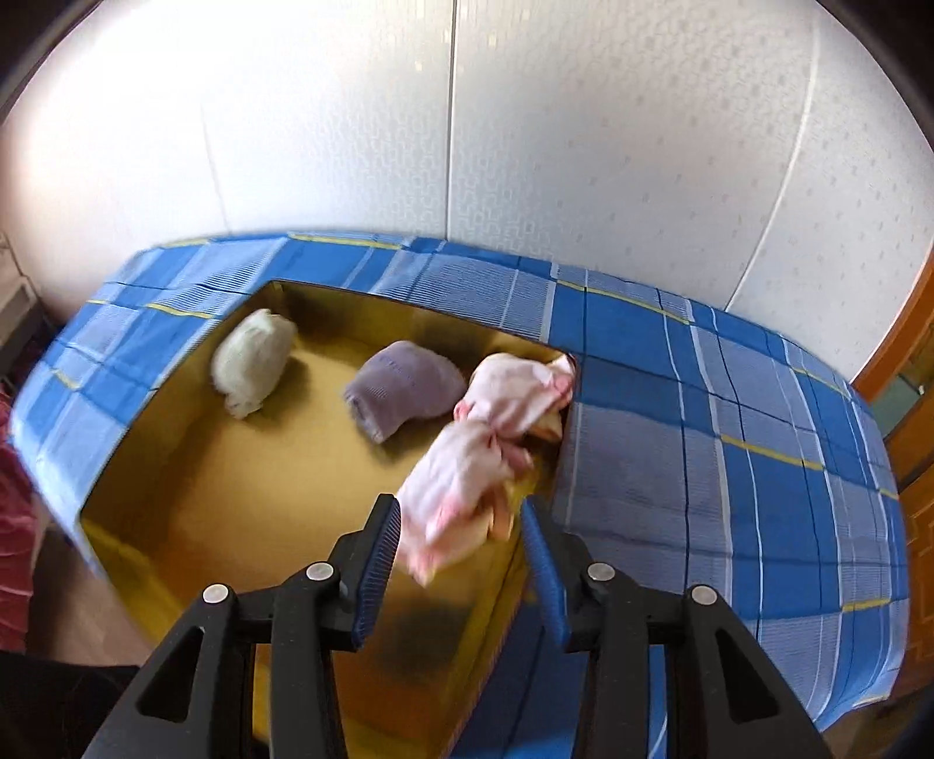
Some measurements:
Determine whether the purple roll is narrower than 100 millimetres. (yes/no)
yes

Checking: how far is the purple roll from my camera right now? Report lengths in millimetres. No need to be exact.
about 228 millimetres

Q: distance between the checked bedspread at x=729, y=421 and the purple roll at x=403, y=385? Report lengths in millimetres. No need to be exact.
about 289 millimetres

